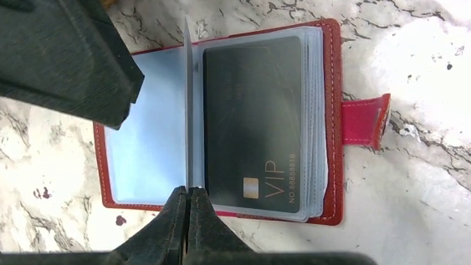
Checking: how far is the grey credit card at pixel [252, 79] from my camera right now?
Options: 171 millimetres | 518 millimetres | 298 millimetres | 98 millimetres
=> 171 millimetres
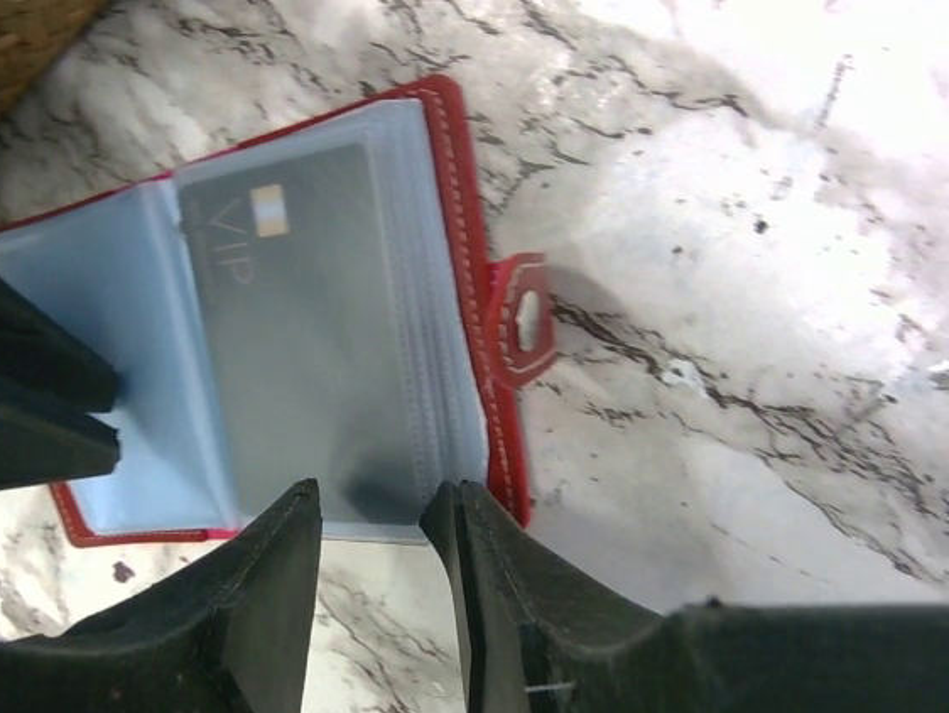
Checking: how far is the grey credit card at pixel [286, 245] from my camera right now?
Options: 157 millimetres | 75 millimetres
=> 157 millimetres
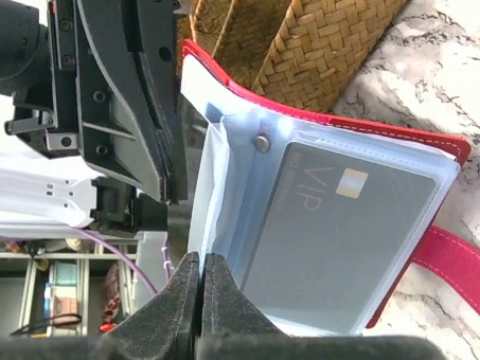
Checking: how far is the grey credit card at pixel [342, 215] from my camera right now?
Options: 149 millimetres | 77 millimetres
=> 149 millimetres
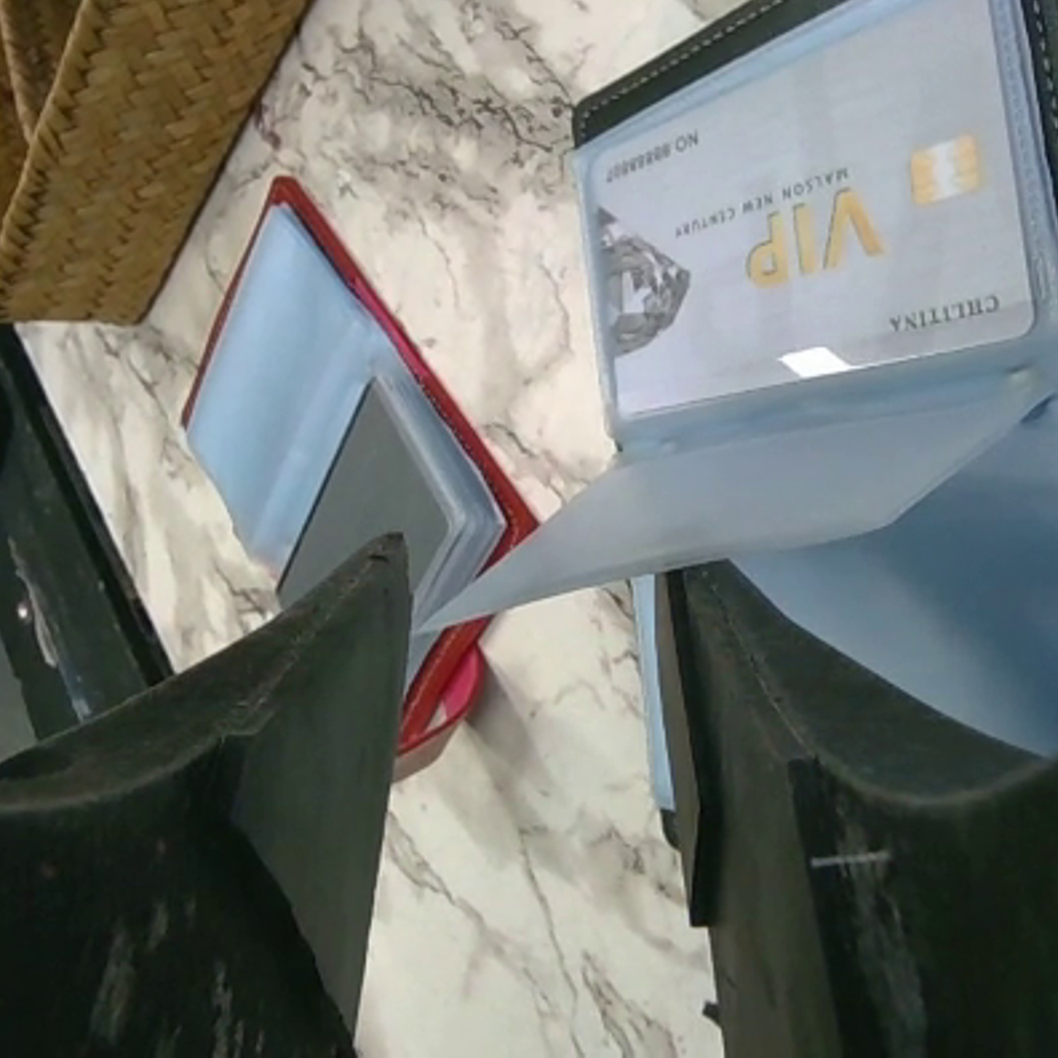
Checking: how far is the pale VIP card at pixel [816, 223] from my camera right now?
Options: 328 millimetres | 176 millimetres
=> 176 millimetres
